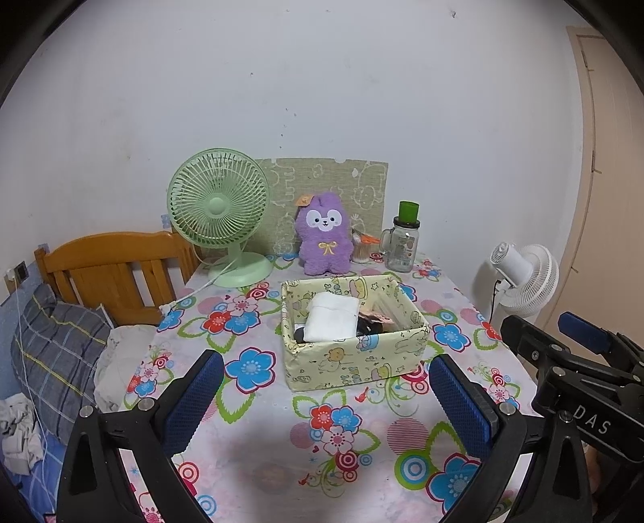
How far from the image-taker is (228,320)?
0.462 m

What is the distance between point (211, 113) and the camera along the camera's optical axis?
19.87 inches

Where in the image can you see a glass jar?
[401, 250]

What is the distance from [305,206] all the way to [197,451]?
58.4 cm

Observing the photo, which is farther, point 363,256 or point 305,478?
point 363,256

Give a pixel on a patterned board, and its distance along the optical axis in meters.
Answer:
(362, 188), 0.669 meters

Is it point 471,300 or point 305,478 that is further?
point 471,300

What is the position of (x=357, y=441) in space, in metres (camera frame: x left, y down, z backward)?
(-0.041, 0.200, -0.262)

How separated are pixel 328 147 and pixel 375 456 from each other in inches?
26.76

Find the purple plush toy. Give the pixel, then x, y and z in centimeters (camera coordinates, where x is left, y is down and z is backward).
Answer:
(322, 237), at (0.6, -10.7, -60.4)

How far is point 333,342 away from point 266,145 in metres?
0.550

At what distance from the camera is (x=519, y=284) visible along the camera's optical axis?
0.666m

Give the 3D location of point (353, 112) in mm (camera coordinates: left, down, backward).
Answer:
(-78, -456, -554)

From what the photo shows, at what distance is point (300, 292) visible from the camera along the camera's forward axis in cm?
41.2

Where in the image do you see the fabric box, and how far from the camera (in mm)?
(354, 354), 300 mm

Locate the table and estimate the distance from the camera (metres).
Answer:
(257, 474), 0.215 metres

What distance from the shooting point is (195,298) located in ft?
1.711

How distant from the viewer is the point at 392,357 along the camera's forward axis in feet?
1.048

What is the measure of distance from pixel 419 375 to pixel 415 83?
0.749 m

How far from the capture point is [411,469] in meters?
0.221

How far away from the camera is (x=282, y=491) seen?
0.200 m

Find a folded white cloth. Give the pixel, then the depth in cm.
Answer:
(331, 319), 33.9 cm

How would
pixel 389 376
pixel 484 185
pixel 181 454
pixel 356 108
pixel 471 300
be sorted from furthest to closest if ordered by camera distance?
pixel 471 300 → pixel 484 185 → pixel 356 108 → pixel 389 376 → pixel 181 454
